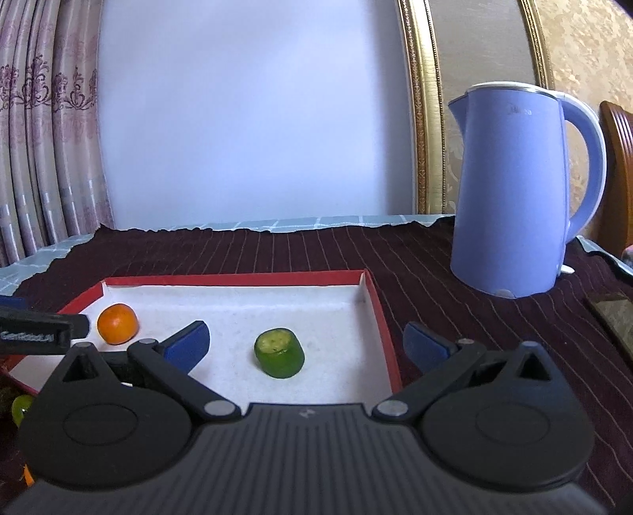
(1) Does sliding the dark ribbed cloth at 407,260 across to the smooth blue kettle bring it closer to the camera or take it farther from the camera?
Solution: closer
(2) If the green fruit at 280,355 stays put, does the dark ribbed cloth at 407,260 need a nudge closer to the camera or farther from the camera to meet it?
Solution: closer
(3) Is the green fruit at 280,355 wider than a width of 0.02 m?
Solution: yes
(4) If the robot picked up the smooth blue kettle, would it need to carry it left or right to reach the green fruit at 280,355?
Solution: left
